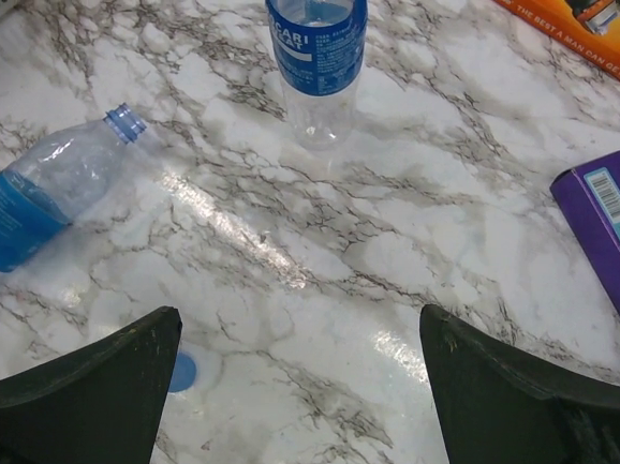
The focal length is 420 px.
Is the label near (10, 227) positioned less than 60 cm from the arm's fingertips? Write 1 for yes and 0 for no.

1

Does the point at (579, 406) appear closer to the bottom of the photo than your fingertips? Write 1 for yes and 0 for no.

1.

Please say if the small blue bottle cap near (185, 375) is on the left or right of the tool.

Easy: left.

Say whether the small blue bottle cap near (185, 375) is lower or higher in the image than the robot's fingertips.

The small blue bottle cap near (185, 375) is lower in the image.

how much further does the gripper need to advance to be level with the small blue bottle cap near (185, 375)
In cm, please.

Approx. 7.6 cm.

